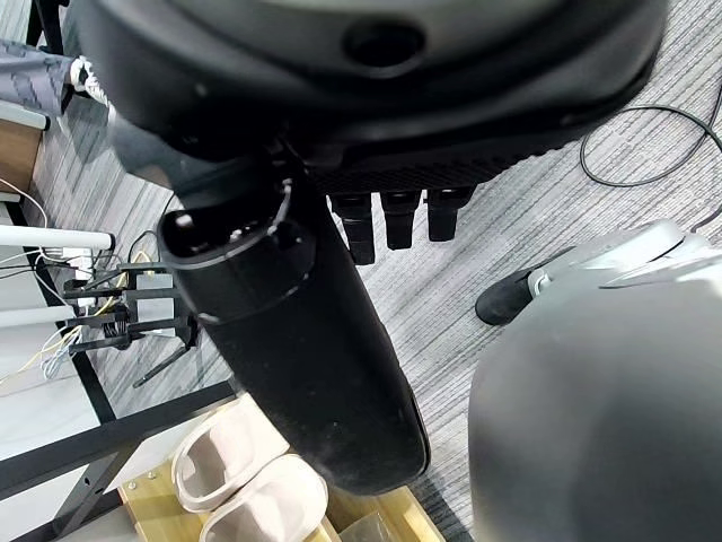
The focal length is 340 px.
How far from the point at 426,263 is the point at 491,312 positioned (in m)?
0.14

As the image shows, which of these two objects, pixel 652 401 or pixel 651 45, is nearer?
pixel 651 45

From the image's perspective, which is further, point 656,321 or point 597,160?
point 597,160

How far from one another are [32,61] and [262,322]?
1.29 metres

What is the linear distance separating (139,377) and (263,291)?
1.18 m

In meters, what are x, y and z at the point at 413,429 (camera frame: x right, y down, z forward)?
(0.017, 0.047, 0.108)

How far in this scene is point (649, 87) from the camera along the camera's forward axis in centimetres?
49.4

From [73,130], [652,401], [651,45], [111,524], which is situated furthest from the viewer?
[73,130]

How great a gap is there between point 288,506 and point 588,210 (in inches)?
23.39

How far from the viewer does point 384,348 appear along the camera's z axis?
9.5 cm

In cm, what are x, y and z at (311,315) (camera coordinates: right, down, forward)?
(-1.0, 0.8, 7.5)

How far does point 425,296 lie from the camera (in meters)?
0.64

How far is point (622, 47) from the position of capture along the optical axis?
0.152ft

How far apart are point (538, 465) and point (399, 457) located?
0.04 metres

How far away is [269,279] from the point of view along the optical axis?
0.217 ft

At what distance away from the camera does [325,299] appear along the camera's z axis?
0.08m

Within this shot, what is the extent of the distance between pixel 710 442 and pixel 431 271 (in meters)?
0.57

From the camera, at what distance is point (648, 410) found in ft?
0.29

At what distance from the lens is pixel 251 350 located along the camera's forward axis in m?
0.07

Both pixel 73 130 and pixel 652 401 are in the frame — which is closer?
pixel 652 401

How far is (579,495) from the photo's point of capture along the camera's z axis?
0.09 meters

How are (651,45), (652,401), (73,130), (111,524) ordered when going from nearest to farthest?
(651,45) → (652,401) → (111,524) → (73,130)

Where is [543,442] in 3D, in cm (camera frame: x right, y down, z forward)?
(5.4, 4.7, 10.0)
